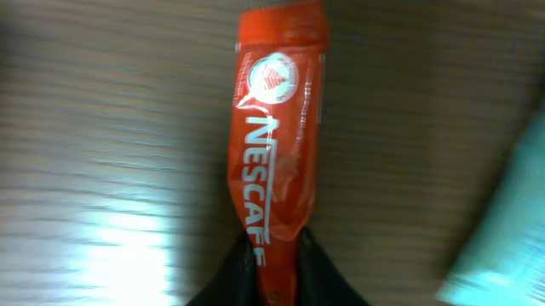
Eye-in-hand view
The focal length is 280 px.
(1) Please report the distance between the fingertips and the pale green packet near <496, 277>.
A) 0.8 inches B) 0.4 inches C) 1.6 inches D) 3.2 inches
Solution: D) 3.2 inches
